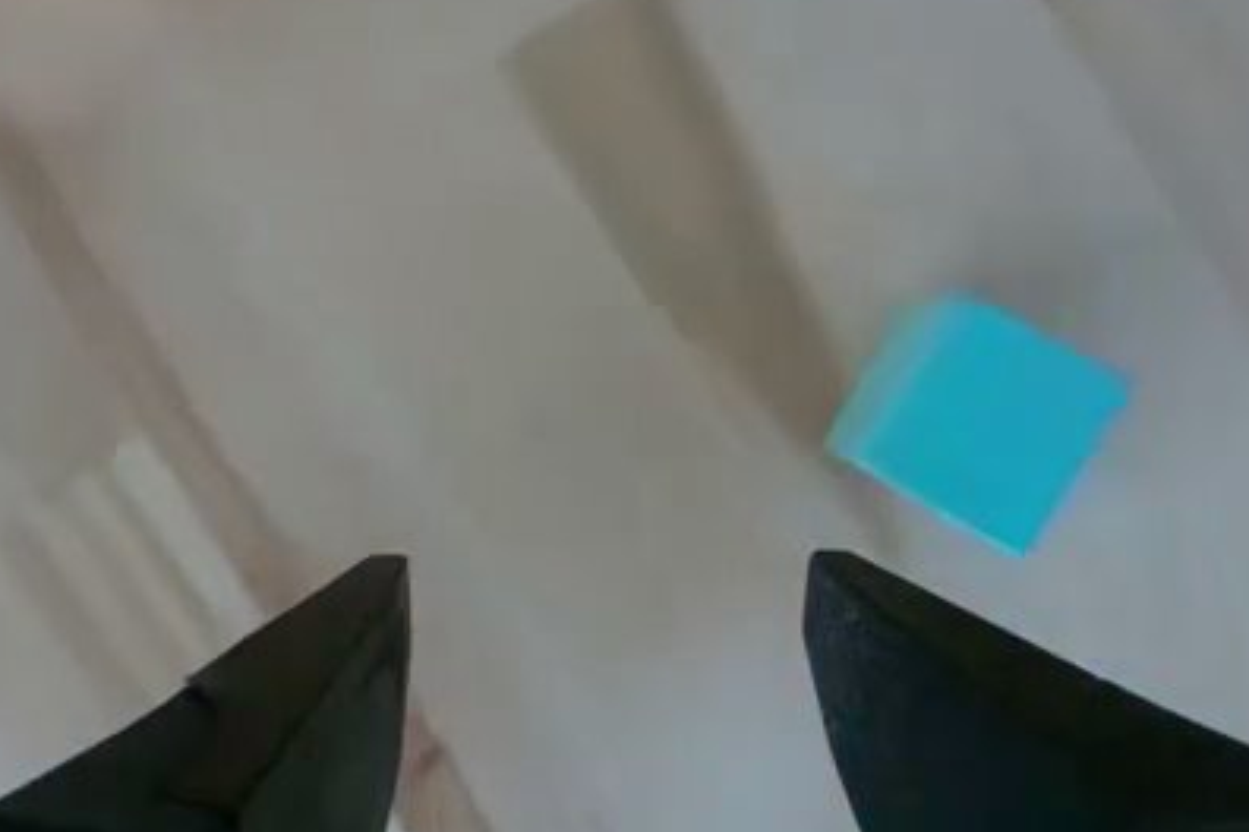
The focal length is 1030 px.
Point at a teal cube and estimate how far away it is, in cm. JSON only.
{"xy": [973, 420], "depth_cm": 14.8}
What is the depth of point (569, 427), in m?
0.19
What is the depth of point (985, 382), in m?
0.15
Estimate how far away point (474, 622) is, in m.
0.19
